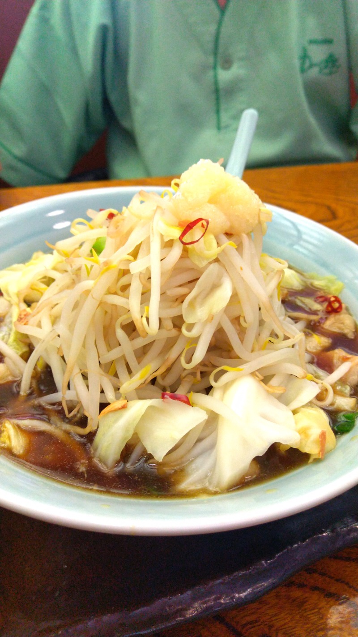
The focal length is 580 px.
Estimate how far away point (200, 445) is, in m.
0.34
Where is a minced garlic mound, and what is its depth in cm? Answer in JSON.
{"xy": [217, 200], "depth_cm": 35.1}
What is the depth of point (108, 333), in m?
0.36
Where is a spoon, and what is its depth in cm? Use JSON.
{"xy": [242, 143], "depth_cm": 50.9}
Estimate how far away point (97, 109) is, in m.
0.74
